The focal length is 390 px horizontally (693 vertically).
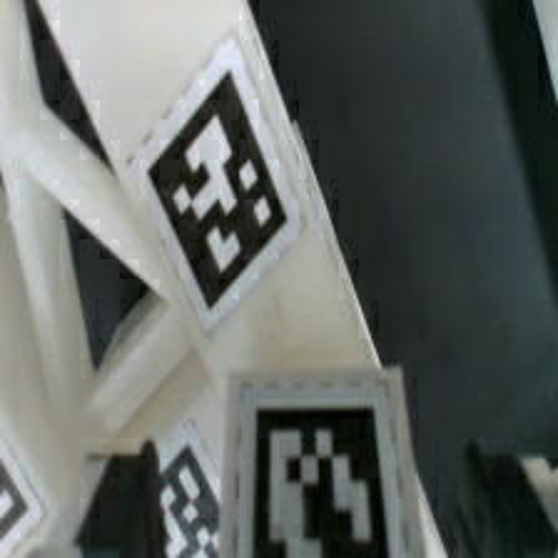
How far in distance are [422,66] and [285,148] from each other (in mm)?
118

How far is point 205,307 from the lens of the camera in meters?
0.084

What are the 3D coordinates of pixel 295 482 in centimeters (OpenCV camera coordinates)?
(0.2, 1.8, 6.2)

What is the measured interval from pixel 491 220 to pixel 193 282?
0.519 ft

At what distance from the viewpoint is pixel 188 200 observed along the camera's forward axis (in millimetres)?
80

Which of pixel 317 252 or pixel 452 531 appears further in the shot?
pixel 452 531

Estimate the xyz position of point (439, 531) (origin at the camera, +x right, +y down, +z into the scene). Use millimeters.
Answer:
(88, 81, 221)

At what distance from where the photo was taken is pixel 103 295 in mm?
188

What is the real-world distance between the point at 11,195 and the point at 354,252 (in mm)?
138

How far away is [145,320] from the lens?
9.7cm

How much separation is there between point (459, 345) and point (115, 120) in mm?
177

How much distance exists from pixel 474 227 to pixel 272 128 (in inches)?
5.68

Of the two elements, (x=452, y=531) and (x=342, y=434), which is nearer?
(x=342, y=434)

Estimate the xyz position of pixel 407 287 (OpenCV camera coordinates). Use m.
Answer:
(0.061, 0.004, 0.192)

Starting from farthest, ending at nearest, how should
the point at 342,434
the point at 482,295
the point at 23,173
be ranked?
the point at 482,295 → the point at 23,173 → the point at 342,434

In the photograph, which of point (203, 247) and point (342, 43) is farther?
point (342, 43)

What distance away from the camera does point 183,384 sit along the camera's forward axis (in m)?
0.092

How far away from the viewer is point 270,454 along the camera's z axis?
0.064 meters

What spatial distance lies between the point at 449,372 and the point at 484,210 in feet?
0.161

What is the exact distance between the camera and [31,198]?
0.090m

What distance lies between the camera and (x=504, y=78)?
0.175 metres

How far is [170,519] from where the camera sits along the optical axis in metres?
0.095

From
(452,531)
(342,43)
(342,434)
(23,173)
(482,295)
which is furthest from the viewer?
(452,531)
